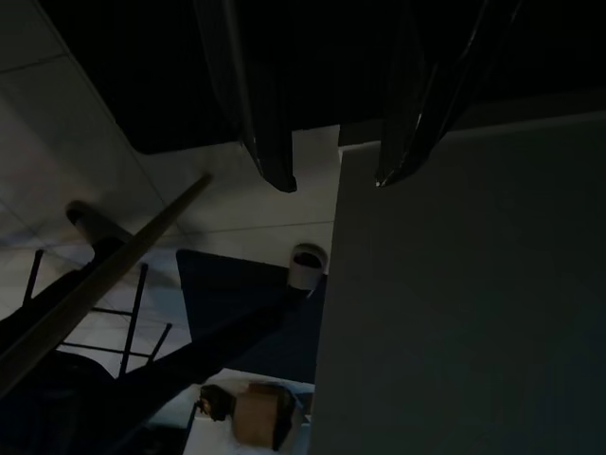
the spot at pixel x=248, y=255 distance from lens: 1.184 m
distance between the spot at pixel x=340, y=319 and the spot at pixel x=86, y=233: 0.942 m
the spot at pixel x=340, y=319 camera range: 0.480 m
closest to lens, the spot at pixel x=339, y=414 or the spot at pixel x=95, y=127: the spot at pixel x=339, y=414
